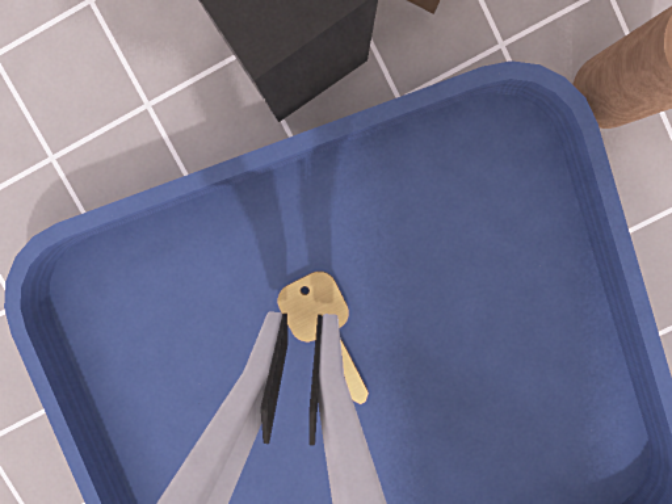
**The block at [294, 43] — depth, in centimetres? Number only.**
10.4

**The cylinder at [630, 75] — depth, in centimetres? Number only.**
11.9

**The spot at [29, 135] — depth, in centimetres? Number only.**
15.1

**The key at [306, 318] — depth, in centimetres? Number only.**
15.0

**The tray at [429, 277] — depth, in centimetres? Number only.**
15.1

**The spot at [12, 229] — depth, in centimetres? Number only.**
15.4

